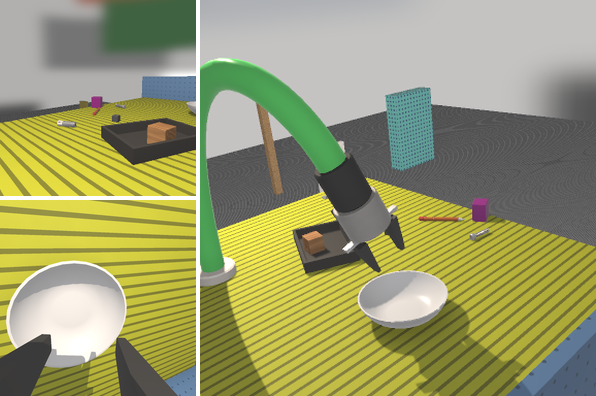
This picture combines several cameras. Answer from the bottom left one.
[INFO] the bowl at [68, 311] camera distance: 0.188 metres
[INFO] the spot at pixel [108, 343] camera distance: 0.197 metres
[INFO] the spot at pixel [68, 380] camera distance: 0.242 metres
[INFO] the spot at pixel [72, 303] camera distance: 0.186 metres
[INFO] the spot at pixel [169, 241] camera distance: 0.219 metres
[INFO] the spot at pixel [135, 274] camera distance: 0.216 metres
